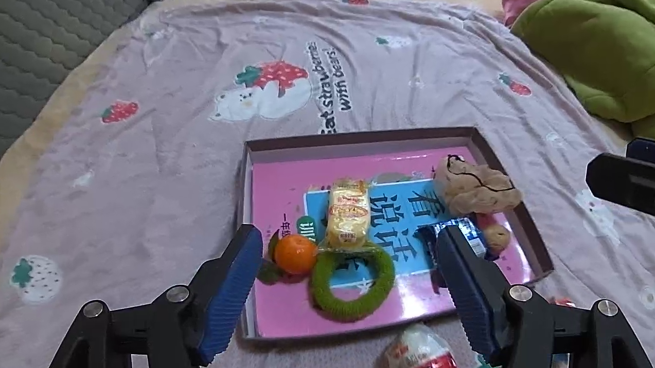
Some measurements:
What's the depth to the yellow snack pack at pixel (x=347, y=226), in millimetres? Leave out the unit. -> 272
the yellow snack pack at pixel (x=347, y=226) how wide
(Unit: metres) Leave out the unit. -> 0.038
